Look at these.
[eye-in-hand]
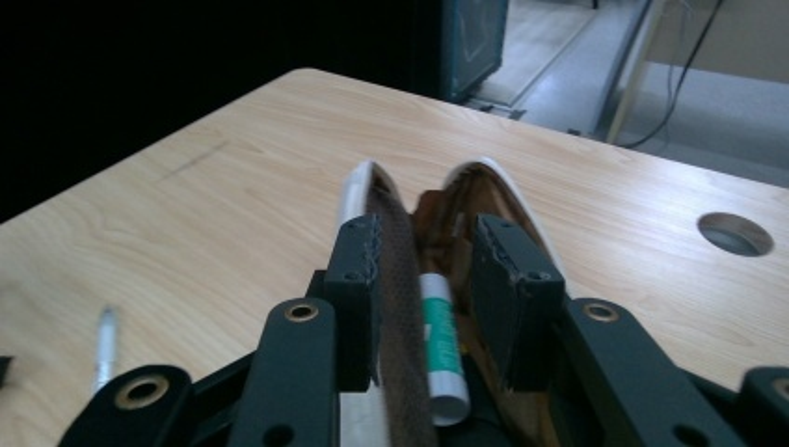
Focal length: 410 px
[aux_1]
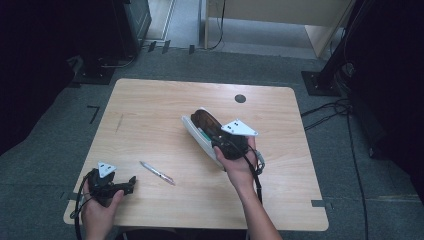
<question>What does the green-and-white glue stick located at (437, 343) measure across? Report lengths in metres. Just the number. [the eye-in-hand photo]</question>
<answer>0.018</answer>
